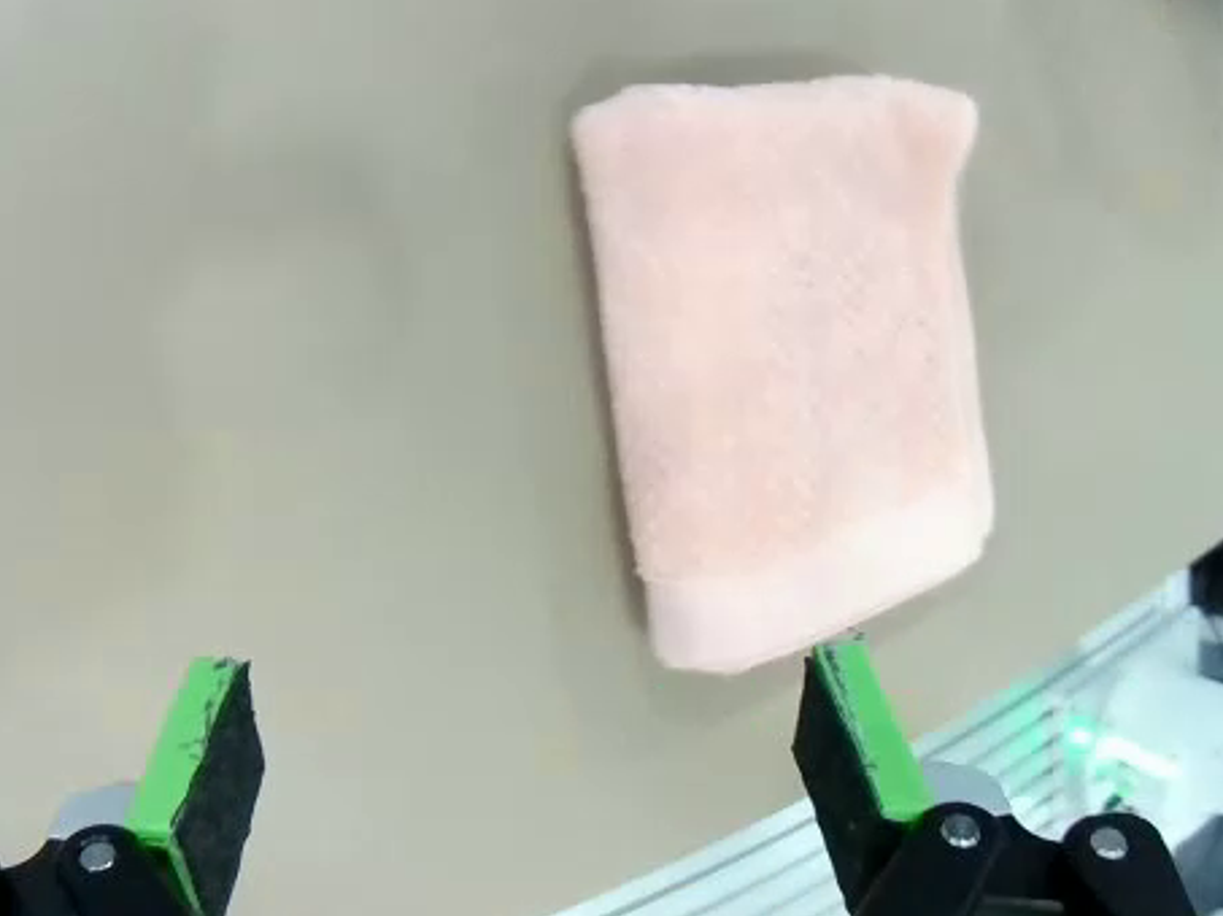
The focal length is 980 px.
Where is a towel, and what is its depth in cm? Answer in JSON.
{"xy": [770, 222], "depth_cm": 39.0}
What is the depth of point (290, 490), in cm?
38.2
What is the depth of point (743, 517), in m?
0.390
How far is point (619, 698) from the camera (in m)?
0.437
